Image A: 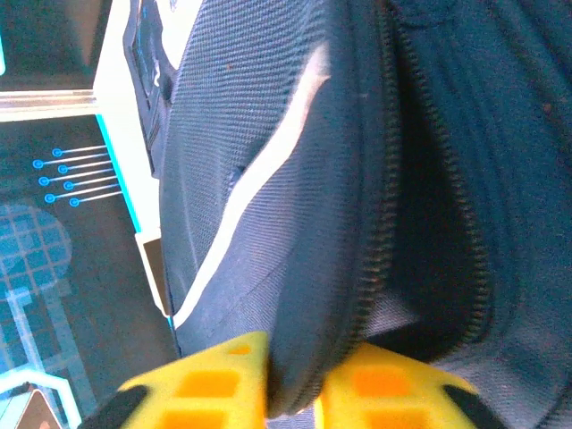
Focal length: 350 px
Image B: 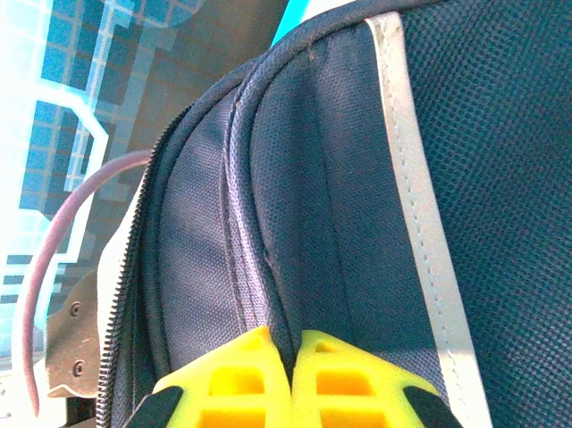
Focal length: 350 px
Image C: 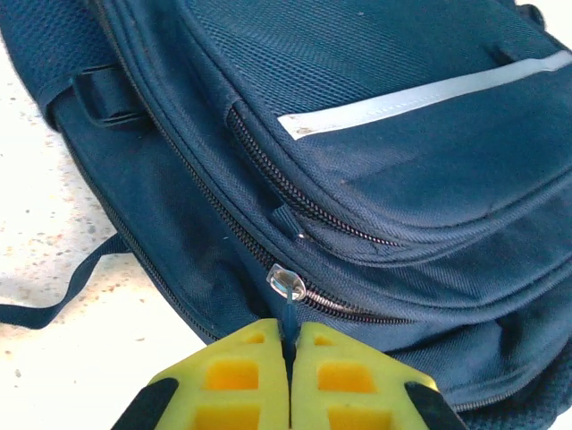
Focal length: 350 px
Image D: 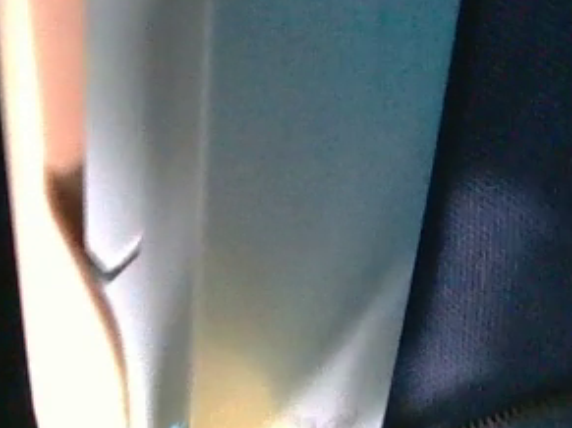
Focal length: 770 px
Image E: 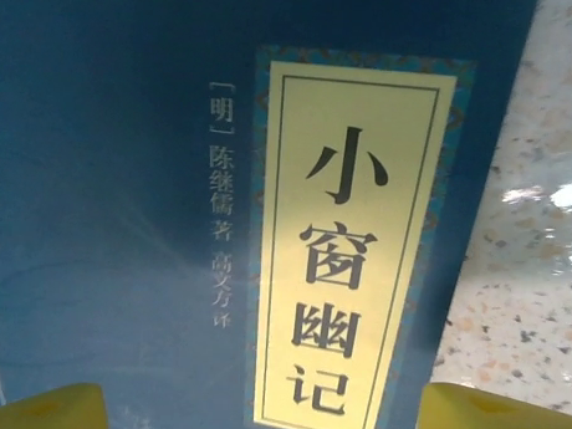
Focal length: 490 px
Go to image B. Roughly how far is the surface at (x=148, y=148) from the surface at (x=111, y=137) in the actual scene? about 6 centimetres
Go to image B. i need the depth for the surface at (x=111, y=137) about 55 centimetres
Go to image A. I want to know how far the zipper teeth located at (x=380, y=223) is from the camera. about 7 centimetres
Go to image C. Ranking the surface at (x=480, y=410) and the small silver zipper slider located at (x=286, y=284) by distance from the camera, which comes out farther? the surface at (x=480, y=410)
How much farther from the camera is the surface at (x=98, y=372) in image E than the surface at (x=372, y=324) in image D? 2 centimetres
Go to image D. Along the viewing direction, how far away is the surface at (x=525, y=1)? about 9 centimetres
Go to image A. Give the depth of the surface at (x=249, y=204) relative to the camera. about 11 centimetres
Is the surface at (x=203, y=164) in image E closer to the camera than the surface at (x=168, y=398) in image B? no
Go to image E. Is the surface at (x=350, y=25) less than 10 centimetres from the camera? yes
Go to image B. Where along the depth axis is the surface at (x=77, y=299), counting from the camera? about 17 centimetres
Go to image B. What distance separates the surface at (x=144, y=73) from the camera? about 52 centimetres
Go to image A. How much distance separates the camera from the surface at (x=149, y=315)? about 76 centimetres
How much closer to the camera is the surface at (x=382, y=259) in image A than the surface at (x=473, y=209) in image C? 5 centimetres
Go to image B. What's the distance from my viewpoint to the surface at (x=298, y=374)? about 7 centimetres
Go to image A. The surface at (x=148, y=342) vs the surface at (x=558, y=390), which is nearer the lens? the surface at (x=558, y=390)
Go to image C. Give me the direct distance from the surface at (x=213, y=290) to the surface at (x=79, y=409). about 13 centimetres
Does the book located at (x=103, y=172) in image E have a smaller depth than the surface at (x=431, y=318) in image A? no
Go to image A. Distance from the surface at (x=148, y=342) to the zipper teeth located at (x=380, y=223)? about 79 centimetres
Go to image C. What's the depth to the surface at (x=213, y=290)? about 14 centimetres
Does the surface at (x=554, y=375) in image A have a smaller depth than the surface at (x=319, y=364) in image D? yes
